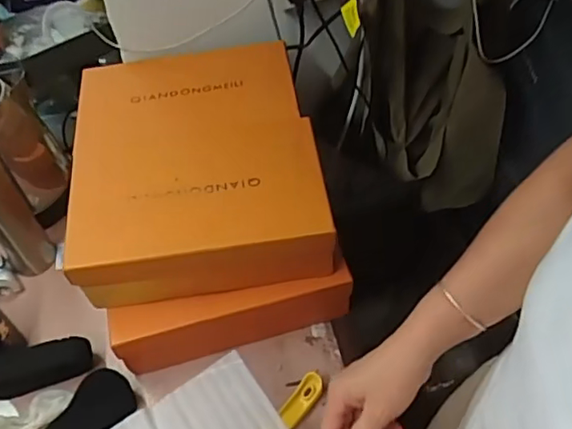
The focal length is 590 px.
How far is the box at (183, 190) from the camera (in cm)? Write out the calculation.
Endpoints: (66, 224), (334, 224)
Physical size ≈ 33.9 cm
Apparent size = 334 - 66 = 268 px
Distance from the camera = focal length * physical size / apparent size = 590 * 33.9 / 268 = 74.6 cm
